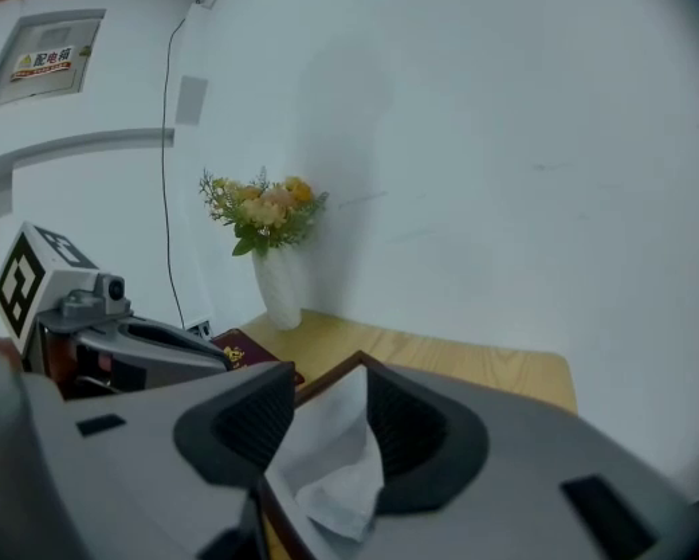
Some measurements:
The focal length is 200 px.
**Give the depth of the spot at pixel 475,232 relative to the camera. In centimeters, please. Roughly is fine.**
24 cm.

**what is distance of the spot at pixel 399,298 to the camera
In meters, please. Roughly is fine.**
0.34 m.

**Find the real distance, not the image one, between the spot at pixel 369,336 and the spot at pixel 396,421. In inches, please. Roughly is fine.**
11 in.

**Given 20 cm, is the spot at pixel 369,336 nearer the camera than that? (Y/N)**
N.

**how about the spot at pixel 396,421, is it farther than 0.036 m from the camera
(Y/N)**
Y.

